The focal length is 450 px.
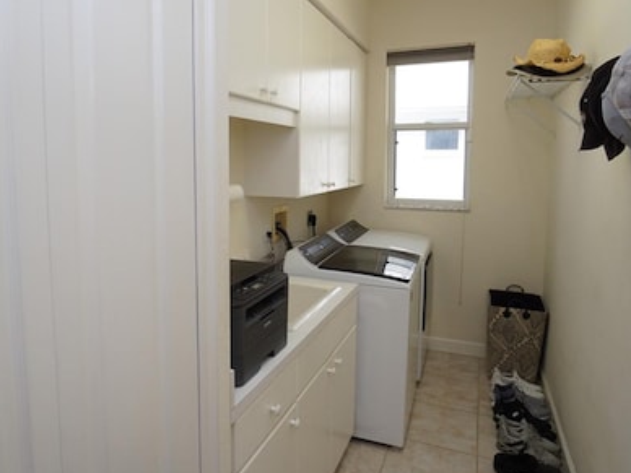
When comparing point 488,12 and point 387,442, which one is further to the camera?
point 488,12

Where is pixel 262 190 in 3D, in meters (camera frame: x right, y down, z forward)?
(-0.27, -0.23, 2.19)

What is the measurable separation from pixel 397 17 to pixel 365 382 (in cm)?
252

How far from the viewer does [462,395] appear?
3.04 metres

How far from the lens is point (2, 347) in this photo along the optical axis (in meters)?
0.56

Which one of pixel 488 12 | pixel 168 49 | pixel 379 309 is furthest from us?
pixel 488 12

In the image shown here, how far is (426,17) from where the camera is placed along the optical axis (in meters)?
3.21

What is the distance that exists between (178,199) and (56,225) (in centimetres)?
29

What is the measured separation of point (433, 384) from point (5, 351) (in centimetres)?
298

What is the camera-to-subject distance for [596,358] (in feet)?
6.11

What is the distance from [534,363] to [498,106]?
1.71 m

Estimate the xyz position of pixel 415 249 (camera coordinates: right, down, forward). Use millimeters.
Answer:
(625, 72, 2985)

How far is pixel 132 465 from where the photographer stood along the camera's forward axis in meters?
0.81

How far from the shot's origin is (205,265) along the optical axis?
0.97m

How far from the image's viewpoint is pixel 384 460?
2.41 meters

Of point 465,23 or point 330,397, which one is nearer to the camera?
point 330,397

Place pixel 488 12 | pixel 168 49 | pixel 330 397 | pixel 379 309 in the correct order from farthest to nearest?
pixel 488 12, pixel 379 309, pixel 330 397, pixel 168 49

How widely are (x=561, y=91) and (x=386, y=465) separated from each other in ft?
7.16

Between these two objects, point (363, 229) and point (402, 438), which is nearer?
point (402, 438)

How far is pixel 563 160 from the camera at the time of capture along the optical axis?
2.67 m

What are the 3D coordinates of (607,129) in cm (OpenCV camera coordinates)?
(77, -29, 128)

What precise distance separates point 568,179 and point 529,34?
3.91 feet

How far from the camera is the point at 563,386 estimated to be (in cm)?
247
